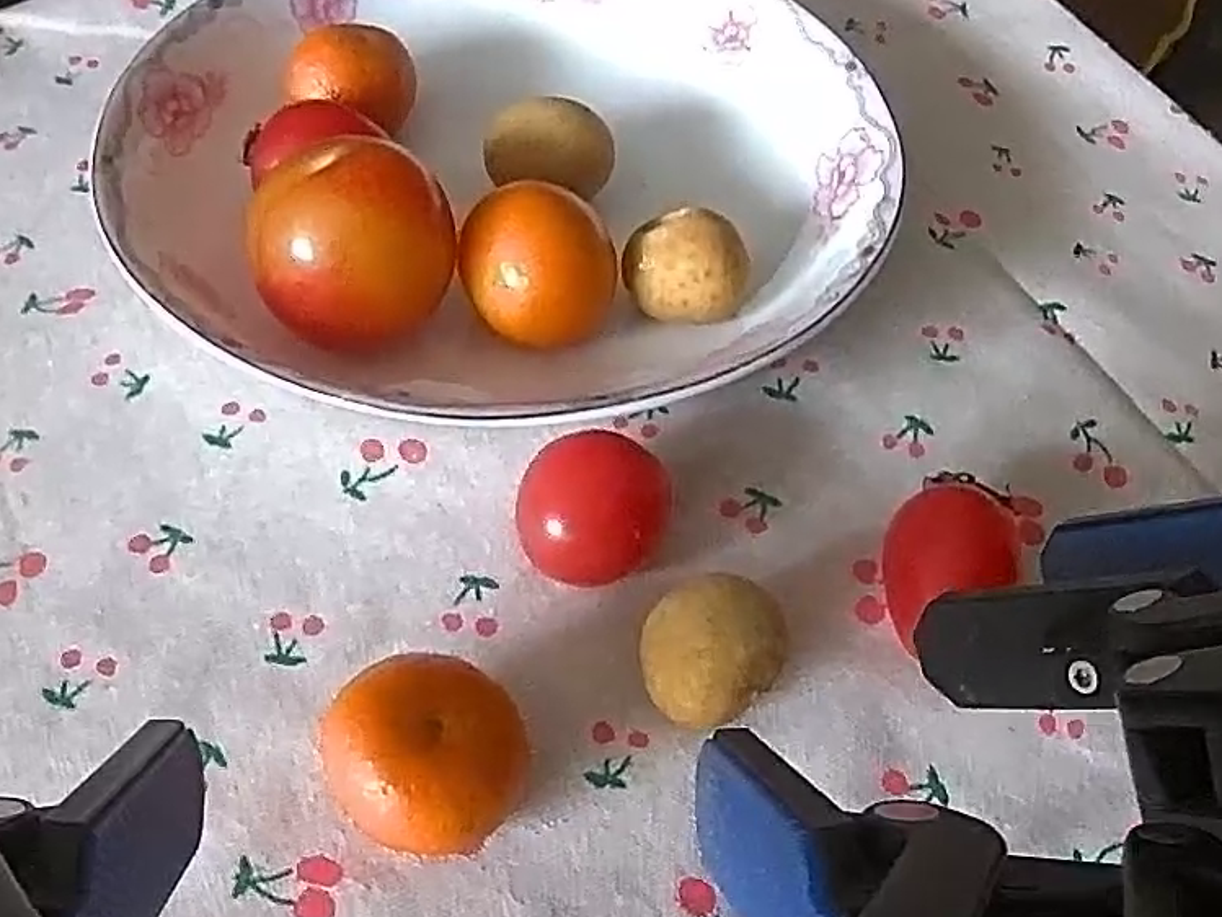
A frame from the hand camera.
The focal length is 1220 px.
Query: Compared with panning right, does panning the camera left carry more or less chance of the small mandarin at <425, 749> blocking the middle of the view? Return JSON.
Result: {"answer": "more"}
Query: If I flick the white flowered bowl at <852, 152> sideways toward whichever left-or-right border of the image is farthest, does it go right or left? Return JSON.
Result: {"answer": "left"}
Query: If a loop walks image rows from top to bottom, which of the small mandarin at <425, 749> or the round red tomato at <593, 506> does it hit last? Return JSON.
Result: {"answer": "the small mandarin"}
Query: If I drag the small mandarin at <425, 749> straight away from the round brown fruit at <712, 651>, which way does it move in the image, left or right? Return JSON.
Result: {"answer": "left"}
